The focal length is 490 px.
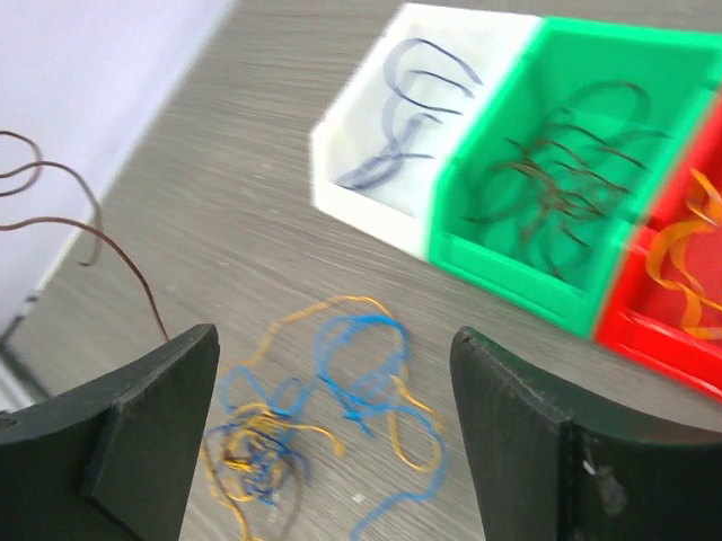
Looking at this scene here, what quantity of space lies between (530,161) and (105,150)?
0.623 m

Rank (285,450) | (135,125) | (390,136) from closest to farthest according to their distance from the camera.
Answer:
(285,450)
(390,136)
(135,125)

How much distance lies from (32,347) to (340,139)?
0.465 meters

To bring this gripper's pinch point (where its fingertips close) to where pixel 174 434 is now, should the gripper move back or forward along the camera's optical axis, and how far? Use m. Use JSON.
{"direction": "back", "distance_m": 0.037}

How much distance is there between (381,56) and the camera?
0.399 m

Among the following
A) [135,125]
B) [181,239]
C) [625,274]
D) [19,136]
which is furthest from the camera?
[135,125]

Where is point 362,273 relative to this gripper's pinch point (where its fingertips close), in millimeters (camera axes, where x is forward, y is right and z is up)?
(264, 10, 17)

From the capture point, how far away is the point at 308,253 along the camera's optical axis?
44.8cm

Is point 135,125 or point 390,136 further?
point 135,125

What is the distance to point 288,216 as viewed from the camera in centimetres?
47.8

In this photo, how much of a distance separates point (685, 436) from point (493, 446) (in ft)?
0.172

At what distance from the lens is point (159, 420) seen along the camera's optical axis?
0.102 meters

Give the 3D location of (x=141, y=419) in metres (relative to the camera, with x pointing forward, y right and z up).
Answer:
(0.093, -0.043, -0.029)

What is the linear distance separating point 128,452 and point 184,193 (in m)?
0.521

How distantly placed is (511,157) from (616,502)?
33.5 centimetres

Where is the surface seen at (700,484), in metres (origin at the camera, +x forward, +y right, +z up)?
(0.052, 0.035, -0.022)

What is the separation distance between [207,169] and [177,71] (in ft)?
0.988

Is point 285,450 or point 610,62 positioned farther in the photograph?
point 285,450

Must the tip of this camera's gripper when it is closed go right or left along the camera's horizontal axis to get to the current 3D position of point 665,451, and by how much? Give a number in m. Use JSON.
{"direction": "right", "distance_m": 0.043}

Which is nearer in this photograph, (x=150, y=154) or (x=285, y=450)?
(x=285, y=450)

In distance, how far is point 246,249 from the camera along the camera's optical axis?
48.4 cm

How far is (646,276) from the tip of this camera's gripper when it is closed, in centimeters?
20.4

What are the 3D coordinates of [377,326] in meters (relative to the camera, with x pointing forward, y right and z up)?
(0.386, 0.012, -0.044)

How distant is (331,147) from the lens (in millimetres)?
398

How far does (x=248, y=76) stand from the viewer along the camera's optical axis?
0.608 meters

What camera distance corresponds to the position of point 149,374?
9.9 cm

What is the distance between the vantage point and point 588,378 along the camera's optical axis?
1.013ft
